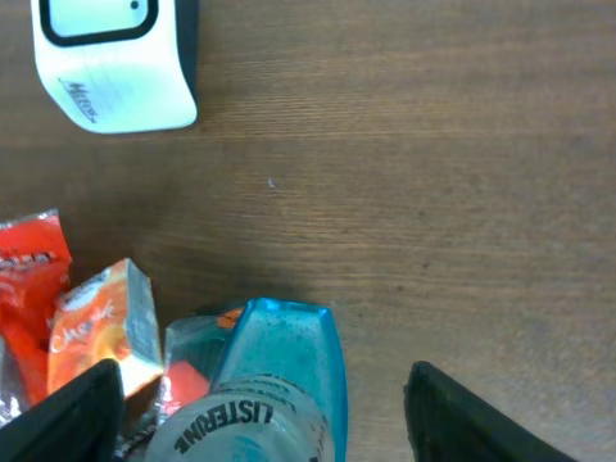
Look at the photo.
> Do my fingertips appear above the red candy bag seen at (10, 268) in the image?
no
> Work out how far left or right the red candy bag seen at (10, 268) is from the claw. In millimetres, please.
left 141mm
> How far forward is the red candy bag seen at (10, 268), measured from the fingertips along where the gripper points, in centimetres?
about 12.8cm
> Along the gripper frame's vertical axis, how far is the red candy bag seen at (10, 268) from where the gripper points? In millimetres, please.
down 45mm
